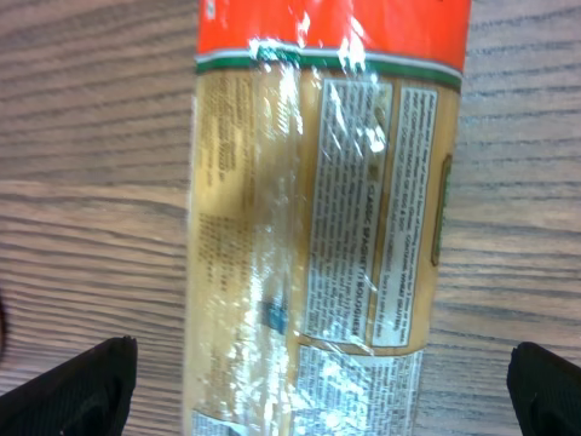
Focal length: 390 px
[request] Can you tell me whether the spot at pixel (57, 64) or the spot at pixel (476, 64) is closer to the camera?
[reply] The spot at pixel (476, 64) is the nearer one.
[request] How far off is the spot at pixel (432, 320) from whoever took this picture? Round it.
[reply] Maybe 14 centimetres.
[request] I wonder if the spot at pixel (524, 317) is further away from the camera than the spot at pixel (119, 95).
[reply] no
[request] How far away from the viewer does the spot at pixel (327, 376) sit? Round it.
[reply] 11 centimetres or so.
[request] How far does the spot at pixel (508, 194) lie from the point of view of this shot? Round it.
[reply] Somewhere near 13 centimetres.
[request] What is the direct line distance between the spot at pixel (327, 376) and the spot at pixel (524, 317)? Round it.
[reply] roughly 8 centimetres
